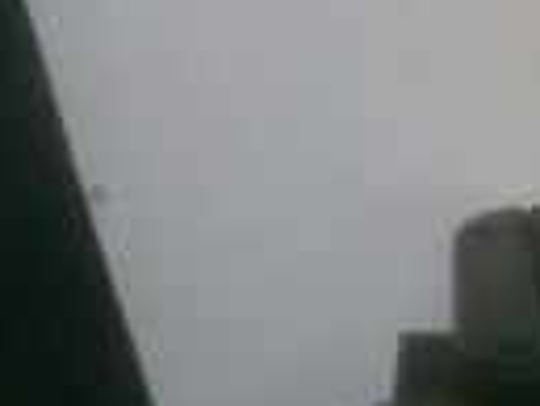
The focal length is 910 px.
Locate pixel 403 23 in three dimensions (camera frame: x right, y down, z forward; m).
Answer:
(0.020, -0.027, 0.135)

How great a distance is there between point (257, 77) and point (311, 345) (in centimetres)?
4.2

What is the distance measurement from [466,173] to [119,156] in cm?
5.4

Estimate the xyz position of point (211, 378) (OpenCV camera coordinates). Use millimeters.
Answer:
(-8, 25, 134)

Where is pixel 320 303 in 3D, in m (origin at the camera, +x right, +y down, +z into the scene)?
(0.008, 0.014, 0.131)

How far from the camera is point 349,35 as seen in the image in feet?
0.452

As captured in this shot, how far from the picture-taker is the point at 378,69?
0.135 meters

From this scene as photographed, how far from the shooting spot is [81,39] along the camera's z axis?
0.154 m

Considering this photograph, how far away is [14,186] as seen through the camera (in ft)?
0.692

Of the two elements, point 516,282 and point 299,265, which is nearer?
point 516,282

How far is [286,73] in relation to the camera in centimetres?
14.0

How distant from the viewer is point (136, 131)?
0.483 ft

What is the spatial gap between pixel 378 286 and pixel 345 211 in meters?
0.012

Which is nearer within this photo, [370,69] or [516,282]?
[516,282]

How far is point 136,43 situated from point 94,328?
7.0cm

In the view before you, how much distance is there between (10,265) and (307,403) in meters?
0.099

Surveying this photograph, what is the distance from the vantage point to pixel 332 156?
135 millimetres

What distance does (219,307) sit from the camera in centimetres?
13.6

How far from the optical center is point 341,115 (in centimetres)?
13.6

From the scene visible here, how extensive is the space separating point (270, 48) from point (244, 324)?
42 mm
